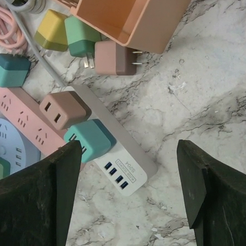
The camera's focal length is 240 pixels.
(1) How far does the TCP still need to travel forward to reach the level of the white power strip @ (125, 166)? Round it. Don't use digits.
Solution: six centimetres
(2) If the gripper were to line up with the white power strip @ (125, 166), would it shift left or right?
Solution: left
